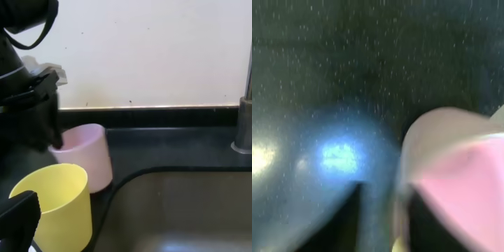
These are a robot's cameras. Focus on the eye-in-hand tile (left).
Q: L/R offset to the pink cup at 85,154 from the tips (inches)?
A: 3.5 to the left
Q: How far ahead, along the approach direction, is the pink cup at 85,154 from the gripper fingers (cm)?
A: 17.8
